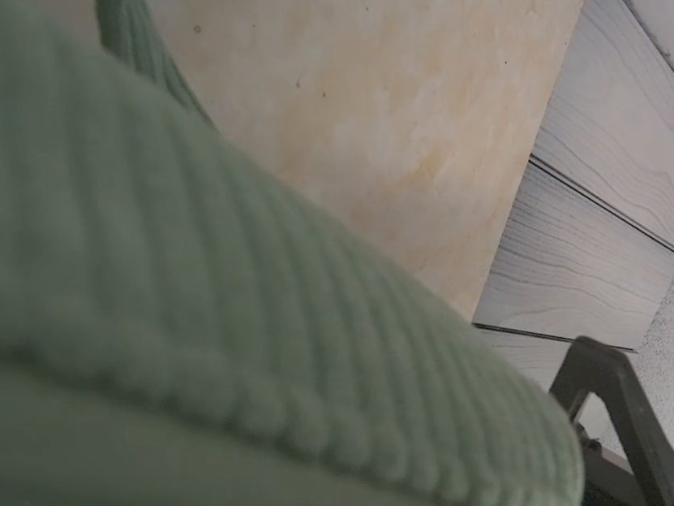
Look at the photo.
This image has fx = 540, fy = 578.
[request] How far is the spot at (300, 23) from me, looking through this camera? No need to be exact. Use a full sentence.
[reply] Along the camera's viewing axis, the spot at (300, 23) is 27cm out.
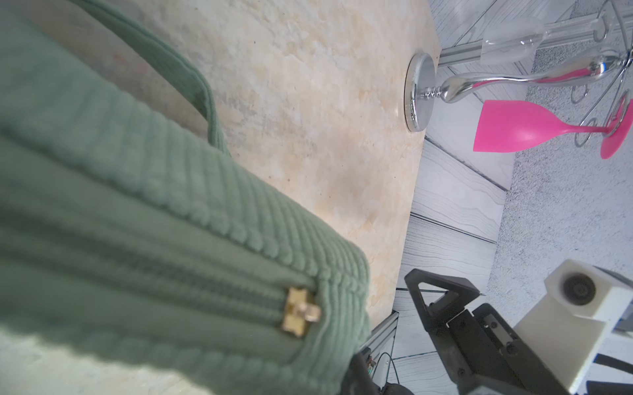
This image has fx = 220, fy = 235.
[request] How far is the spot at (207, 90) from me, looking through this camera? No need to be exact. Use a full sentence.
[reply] Along the camera's viewing axis, the spot at (207, 90) is 15cm out.
